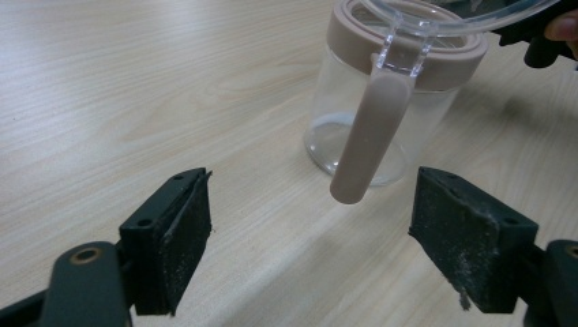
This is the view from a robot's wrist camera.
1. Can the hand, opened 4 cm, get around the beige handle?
yes
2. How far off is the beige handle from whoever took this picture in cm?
11.6 cm
